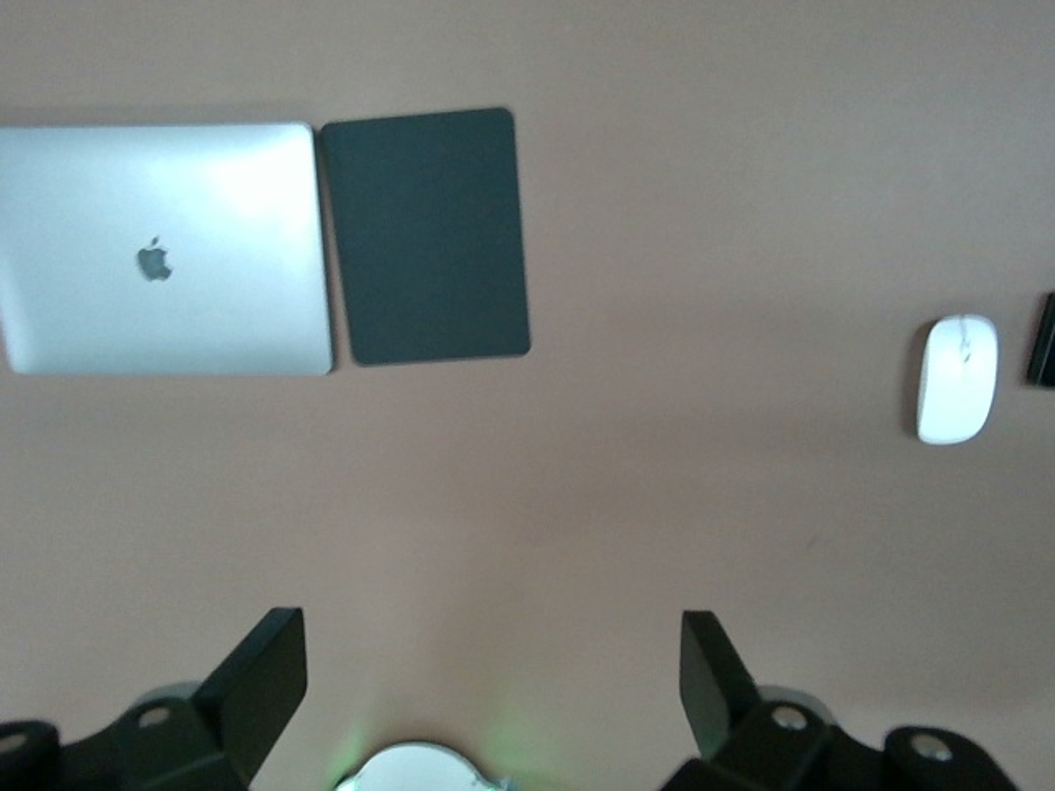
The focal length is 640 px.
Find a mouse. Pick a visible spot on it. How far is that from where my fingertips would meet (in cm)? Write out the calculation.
Where the fingertips would meet: at (492, 644), depth: about 16.4 cm
Mouse: at (956, 379), depth: about 54.3 cm
Ahead = object depth - fingertip depth = 54.3 - 16.4 = 37.9 cm
Right of the fingertips: about 37.4 cm
Down from the fingertips: about -8.2 cm
Distance = sqrt(ahead^2 + right^2 + down^2) = sqrt(37.9^2 + 37.4^2 + (-8.2)^2) = 53.9 cm
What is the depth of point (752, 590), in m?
0.63
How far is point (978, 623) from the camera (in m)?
0.63
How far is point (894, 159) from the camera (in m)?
0.52
